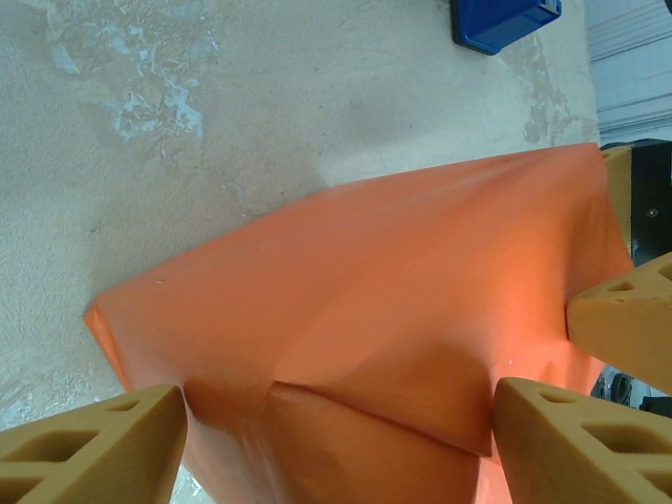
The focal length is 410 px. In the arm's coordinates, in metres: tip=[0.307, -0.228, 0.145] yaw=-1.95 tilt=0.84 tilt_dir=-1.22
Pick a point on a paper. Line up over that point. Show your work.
Paper: at (368, 315)
Spot straight below the gripper: (335, 398)
Offset right in the image ≈ -0.006 m, after correcting for the viewing angle (in raw pixels, the point is right of the landing spot)
Offset up in the image ≈ 0.021 m
Image right, in the arm's axes = (cos(yaw), sin(yaw)) = (cos(-1.95), sin(-1.95)) = (-0.370, -0.929)
Image up, in the arm's axes = (-sin(yaw), cos(yaw)) = (0.929, -0.370)
Move = offset right × image right + offset up × image up = -0.006 × (-0.370, -0.929) + 0.021 × (0.929, -0.370) = (0.022, -0.002) m
Target = tip + move = (0.307, -0.228) + (0.022, -0.002) = (0.329, -0.230) m
Distance to move = √(0.022² + (-0.002)²) = 0.022 m
Lined up to begin with (within 0.02 m)? 0.022 ≥ 0.02, so no
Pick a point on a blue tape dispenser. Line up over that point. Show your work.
Blue tape dispenser: at (504, 21)
Spot straight below the gripper: (335, 398)
Offset right in the image ≈ 0.236 m
Offset up in the image ≈ 0.226 m
Image right, in the arm's axes = (cos(yaw), sin(yaw)) = (cos(-1.95), sin(-1.95)) = (-0.370, -0.929)
Image up, in the arm's axes = (-sin(yaw), cos(yaw)) = (0.929, -0.370)
Move = offset right × image right + offset up × image up = 0.236 × (-0.370, -0.929) + 0.226 × (0.929, -0.370) = (0.123, -0.303) m
Target = tip + move = (0.307, -0.228) + (0.123, -0.303) = (0.430, -0.531) m
Distance to move = √(0.123² + (-0.303)²) = 0.327 m
Lined up to begin with (within 0.02 m)? 0.327 ≥ 0.02, so no
